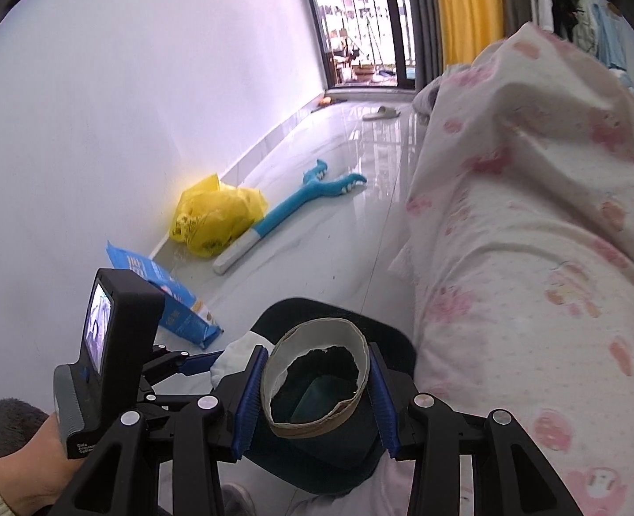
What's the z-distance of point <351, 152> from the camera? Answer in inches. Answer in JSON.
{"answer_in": 48.1}
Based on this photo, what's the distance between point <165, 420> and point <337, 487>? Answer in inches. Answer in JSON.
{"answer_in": 9.9}
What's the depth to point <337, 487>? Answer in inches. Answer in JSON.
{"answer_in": 8.3}
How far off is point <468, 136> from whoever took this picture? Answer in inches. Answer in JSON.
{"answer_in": 9.0}
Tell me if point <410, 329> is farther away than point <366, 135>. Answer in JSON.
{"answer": false}
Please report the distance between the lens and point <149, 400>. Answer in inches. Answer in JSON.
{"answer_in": 5.0}
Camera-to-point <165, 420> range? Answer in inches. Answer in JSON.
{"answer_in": 2.5}
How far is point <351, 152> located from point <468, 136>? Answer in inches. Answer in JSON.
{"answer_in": 41.7}
